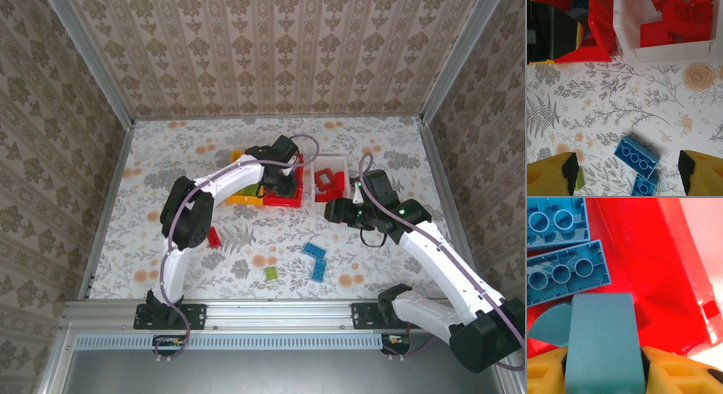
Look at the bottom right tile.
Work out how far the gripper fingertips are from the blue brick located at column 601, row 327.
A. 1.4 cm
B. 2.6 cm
B
